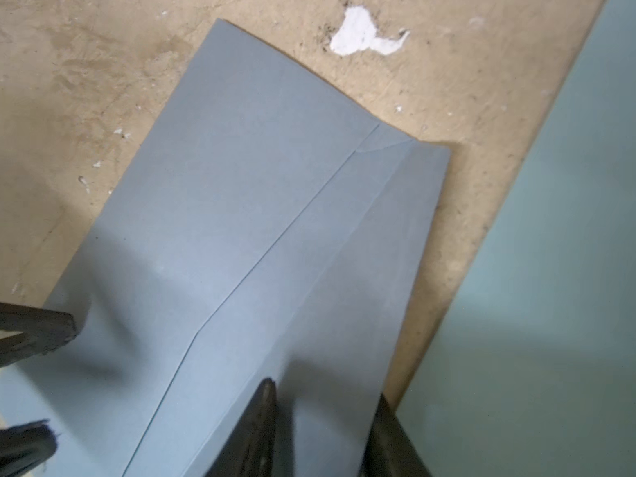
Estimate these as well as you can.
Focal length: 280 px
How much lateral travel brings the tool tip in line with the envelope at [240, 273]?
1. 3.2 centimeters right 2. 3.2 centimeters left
2. 3.2 centimeters left
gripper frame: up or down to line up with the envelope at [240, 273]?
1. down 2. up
2. up
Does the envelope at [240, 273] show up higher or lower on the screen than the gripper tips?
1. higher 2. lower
1. higher
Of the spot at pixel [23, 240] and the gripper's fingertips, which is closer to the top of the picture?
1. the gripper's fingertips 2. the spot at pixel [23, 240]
2. the spot at pixel [23, 240]
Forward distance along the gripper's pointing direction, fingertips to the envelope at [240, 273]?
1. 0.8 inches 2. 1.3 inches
2. 1.3 inches
